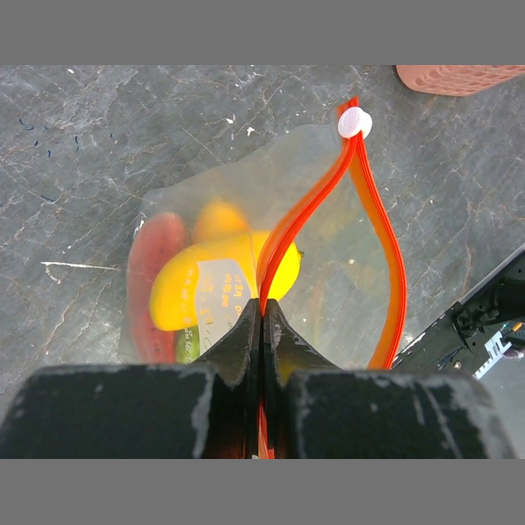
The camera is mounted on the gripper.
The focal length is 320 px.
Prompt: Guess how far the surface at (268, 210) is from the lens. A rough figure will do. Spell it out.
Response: Fifteen inches.

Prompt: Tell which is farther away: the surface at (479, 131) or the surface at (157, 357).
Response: The surface at (479, 131).

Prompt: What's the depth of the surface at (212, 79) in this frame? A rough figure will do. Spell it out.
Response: Fourteen inches.

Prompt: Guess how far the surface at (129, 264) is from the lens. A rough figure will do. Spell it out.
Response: Thirteen inches.

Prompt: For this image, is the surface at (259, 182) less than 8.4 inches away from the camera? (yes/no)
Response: No.

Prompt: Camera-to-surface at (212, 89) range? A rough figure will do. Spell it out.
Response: Fourteen inches.

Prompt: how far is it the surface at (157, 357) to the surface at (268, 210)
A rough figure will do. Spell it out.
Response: Eight inches.

